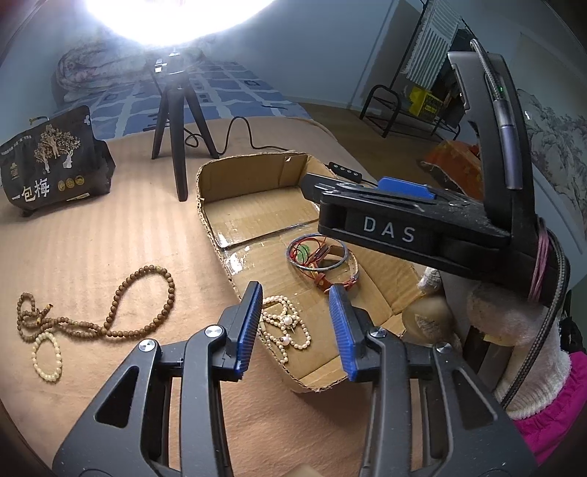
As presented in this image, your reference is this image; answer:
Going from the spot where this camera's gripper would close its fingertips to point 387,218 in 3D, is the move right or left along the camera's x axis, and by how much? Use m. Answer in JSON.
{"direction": "right", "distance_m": 0.036}

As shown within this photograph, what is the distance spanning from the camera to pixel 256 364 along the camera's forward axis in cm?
18.2

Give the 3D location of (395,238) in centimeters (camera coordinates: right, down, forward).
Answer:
(3.9, 0.3, 8.0)

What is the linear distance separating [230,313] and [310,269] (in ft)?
0.49

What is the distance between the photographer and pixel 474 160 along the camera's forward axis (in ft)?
3.93

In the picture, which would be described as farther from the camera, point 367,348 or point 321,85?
point 321,85

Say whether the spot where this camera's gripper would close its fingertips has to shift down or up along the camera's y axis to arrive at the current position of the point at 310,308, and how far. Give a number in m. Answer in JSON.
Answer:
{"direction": "down", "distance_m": 0.046}

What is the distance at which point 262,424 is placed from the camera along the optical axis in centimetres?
14.5

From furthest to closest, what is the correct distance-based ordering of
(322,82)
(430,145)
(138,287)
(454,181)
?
(430,145) > (322,82) > (454,181) > (138,287)

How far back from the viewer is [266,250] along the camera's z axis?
0.26 meters

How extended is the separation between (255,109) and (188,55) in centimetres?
54.8

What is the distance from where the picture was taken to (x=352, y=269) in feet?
0.86

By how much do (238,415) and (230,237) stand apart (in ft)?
0.64

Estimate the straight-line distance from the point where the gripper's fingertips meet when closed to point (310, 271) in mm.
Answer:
117

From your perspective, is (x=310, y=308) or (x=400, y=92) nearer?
(x=310, y=308)

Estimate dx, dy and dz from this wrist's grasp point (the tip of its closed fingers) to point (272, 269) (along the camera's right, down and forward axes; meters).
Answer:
(-0.024, 0.008, 0.118)

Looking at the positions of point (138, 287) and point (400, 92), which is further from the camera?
point (400, 92)

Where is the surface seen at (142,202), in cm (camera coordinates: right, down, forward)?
(-21.6, -4.1, 26.7)

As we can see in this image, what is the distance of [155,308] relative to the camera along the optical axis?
0.19 m

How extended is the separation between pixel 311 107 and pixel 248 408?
1904 mm

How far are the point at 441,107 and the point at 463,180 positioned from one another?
1095 millimetres

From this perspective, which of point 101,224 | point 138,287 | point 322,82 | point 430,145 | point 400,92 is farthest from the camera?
point 430,145

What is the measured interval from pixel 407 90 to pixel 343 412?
7.879 feet

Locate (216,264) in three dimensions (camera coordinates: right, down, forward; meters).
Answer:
(-0.087, 0.037, 0.239)

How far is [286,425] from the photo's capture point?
0.489 feet

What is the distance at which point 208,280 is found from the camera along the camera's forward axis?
8.87 inches

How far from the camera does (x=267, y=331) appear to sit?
0.20 m
